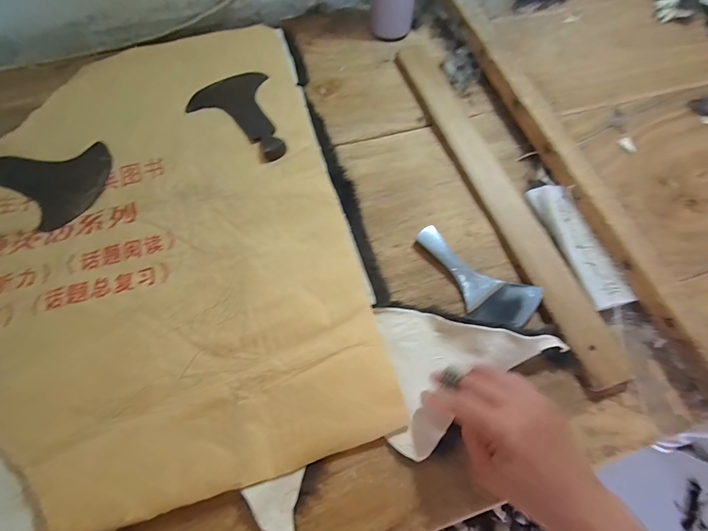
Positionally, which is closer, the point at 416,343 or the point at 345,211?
the point at 416,343

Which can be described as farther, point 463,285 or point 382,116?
point 382,116

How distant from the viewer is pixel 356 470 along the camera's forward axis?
11.61 inches

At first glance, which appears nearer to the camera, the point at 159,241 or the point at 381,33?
the point at 159,241

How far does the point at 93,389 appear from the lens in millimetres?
298

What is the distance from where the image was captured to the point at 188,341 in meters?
0.320

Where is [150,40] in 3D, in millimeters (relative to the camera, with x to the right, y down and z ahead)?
(-304, -336, 498)

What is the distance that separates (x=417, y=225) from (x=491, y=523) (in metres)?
1.087

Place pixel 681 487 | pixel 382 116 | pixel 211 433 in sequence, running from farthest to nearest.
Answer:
pixel 681 487, pixel 382 116, pixel 211 433

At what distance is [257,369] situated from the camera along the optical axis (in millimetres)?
310

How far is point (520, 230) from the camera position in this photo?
375 mm

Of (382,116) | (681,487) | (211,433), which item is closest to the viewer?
(211,433)

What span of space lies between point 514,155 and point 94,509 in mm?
549

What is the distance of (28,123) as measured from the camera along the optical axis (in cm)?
41.8

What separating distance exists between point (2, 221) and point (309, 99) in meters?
0.387

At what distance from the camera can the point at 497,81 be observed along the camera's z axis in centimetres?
45.0

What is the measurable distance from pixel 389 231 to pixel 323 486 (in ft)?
0.853

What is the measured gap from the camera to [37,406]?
0.293 metres

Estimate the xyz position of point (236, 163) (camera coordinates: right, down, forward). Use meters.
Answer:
(-0.149, -0.129, 0.421)

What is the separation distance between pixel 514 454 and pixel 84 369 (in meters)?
0.365

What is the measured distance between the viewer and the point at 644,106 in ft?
1.363

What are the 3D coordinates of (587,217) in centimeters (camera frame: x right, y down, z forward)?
(25.6, -5.3, 36.6)

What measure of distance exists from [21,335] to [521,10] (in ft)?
2.377
